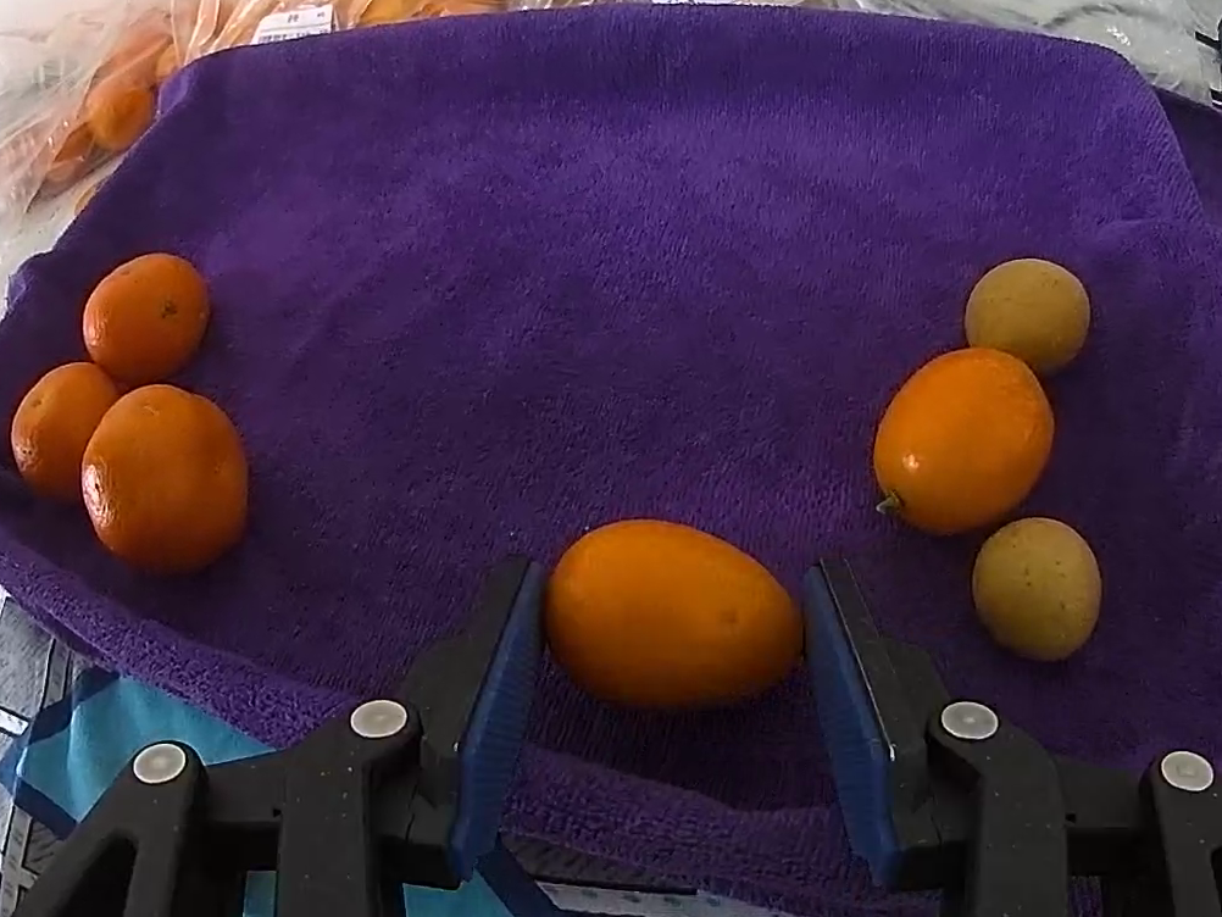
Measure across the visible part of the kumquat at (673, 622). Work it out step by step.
Actual size: about 2.9 cm
Edge pixels: (673, 523), (673, 709)
Size in pixels = 709 - 523 = 186 px
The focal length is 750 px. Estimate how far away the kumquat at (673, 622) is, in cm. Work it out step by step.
Depth = focal length * actual size / size in pixels = 750 * 2.9 / 186 = 11.7 cm
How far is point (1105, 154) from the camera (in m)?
0.171
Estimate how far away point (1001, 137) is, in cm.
19.0
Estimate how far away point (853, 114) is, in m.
0.204
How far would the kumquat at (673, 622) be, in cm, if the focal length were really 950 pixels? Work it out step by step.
Depth = focal length * actual size / size in pixels = 950 * 2.9 / 186 = 14.8 cm
